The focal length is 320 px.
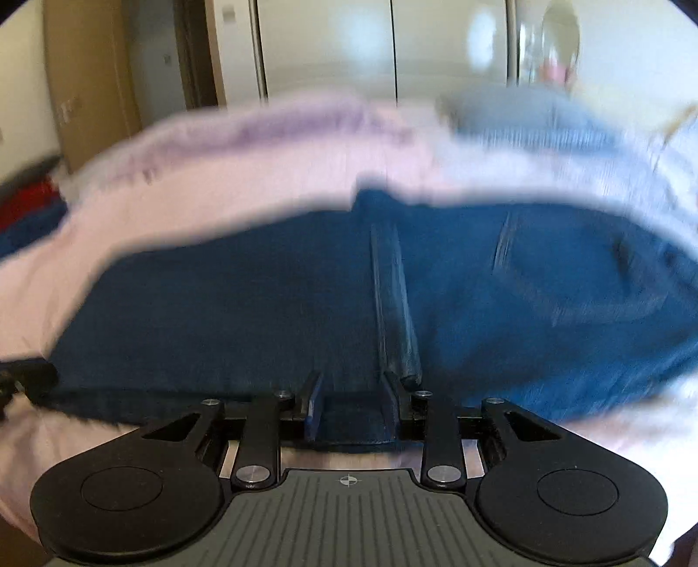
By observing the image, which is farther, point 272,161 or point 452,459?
point 272,161

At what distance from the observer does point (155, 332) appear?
186 millimetres

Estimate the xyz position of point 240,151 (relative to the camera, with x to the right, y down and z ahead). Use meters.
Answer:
(-0.253, -0.349, 0.661)

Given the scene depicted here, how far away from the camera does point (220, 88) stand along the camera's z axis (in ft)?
5.557

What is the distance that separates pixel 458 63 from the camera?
1625 millimetres

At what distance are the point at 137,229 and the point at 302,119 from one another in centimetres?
46.1

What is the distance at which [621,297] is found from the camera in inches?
6.79

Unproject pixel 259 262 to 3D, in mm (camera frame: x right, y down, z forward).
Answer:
(-66, -29, 227)

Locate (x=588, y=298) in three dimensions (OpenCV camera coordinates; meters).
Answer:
(0.162, -0.003, 0.179)

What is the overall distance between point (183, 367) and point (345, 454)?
10.3 cm

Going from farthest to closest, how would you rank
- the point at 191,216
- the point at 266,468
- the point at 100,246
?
the point at 191,216, the point at 100,246, the point at 266,468

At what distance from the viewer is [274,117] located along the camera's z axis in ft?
2.170

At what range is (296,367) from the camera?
6.42 inches

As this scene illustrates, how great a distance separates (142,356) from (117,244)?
0.893 ft

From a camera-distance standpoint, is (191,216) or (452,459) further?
(191,216)

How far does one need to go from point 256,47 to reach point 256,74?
0.200m

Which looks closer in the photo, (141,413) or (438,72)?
(141,413)

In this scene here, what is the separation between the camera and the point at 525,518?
4.1 centimetres

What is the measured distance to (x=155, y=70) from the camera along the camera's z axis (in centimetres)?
208.8

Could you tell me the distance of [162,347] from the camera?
0.177 metres

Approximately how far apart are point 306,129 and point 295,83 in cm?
150.8

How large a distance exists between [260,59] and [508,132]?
72.28 inches

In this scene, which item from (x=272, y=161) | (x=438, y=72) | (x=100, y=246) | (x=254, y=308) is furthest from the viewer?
(x=438, y=72)
